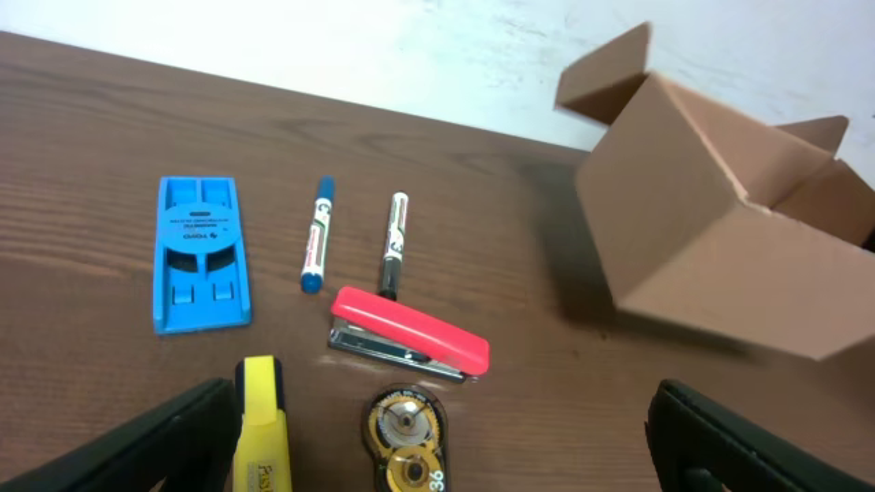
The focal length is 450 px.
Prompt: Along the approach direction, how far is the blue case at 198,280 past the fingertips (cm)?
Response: 17.5 cm.

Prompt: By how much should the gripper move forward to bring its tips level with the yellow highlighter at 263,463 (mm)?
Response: 70 mm.

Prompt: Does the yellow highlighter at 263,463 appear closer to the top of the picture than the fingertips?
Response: No.

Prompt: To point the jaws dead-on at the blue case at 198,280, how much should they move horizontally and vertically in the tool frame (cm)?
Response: Left: 15.6 cm and down: 7.3 cm.

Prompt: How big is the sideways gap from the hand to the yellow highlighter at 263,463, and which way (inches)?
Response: Left: 3.3 in.

